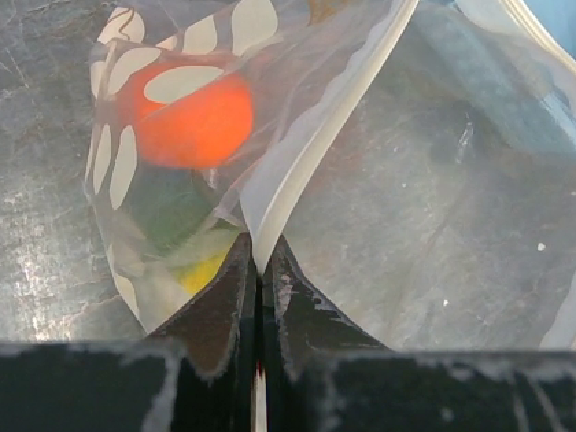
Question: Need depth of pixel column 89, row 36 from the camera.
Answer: 320 mm

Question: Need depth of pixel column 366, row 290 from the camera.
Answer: 394 mm

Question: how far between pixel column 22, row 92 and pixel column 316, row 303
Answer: 284 mm

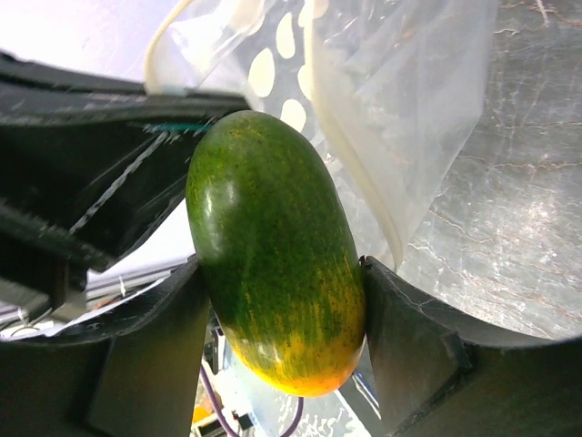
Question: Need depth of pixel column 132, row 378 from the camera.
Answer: 70 mm

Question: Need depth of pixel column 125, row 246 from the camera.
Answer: 138 mm

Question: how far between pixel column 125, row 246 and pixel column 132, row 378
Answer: 78 mm

